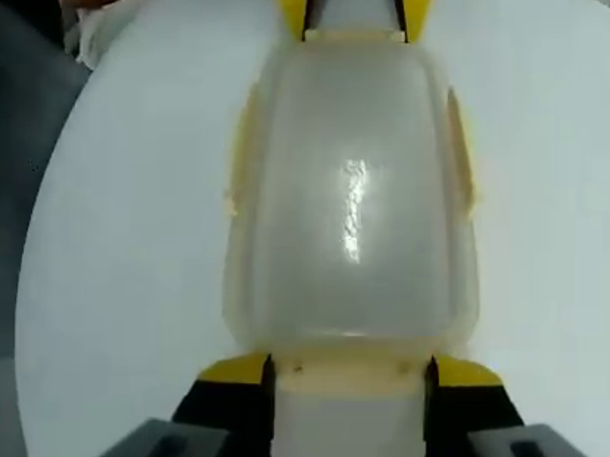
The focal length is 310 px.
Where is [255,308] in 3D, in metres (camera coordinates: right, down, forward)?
(-0.022, 0.036, 0.134)

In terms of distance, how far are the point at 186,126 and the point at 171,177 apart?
0.035 metres

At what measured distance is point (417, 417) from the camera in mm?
114

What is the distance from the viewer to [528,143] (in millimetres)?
146

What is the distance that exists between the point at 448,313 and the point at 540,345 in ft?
0.185

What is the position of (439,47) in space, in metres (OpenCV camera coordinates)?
(0.090, -0.125, 0.174)

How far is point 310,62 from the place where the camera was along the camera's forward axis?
173mm

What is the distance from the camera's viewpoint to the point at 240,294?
0.139m

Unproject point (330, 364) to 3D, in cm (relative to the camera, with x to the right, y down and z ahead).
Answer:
(0.9, 5.4, 11.4)

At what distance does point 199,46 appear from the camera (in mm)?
198

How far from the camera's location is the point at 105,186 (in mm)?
170

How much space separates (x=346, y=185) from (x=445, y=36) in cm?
14.7

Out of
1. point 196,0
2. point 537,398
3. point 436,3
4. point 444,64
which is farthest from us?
point 196,0

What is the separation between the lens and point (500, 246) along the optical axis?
0.131 metres

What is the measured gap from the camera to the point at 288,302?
0.435ft

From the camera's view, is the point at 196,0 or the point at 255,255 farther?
the point at 196,0

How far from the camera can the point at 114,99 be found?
0.195 meters

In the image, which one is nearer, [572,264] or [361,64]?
[572,264]

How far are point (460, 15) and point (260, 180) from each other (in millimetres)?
210

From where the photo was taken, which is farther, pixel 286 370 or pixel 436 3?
pixel 436 3

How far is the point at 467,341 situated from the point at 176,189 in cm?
16.6

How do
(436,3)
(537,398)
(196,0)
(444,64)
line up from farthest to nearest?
(196,0), (436,3), (444,64), (537,398)

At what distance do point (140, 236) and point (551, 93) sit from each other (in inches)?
11.19
